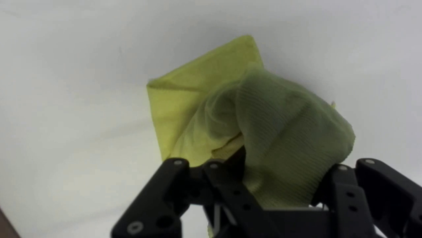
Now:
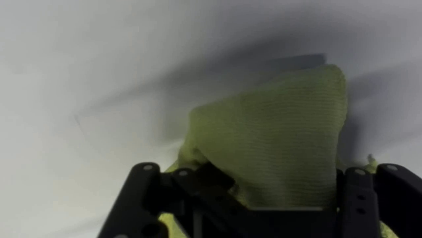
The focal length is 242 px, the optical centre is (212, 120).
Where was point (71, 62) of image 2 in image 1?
[125, 9]
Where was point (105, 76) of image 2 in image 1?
[148, 22]
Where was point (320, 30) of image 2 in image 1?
[288, 13]
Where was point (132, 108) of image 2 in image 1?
[162, 47]
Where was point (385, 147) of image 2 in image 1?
[319, 93]
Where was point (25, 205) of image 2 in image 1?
[59, 117]
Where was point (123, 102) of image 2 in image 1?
[157, 43]
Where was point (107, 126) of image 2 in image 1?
[141, 59]
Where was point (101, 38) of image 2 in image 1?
out of view
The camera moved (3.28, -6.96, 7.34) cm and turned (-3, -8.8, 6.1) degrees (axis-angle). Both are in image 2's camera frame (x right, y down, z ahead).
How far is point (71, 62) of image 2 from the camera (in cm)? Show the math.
Match in image 1: (125, 9)
Lens distortion: small
With the camera's turn undone = (125, 9) rotated by (3, 8.8, -6.1) degrees = (152, 7)
Parallax in x = 152 − 71 = 81 px
Pixels from centre = 152 − 212 = -60 px
Depth = (focal length × move right − pixels from centre × move ahead) / parallax = (242 × 3.28 − (-60) × 7.34) / 81 = (793.76 − (-440.4)) / 81 = 1234.16 / 81 = 15.2 cm
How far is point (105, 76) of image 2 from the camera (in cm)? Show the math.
Match in image 1: (148, 22)
Lens distortion: small
With the camera's turn undone = (148, 22) rotated by (3, 8.8, -6.1) degrees = (175, 16)
Parallax in x = 175 − 105 = 70 px
Pixels from centre = 175 − 212 = -37 px
Depth = (focal length × move right − pixels from centre × move ahead) / parallax = (242 × 3.28 − (-37) × 7.34) / 70 = (793.76 − (-271.58)) / 70 = 1065.34 / 70 = 15.2 cm
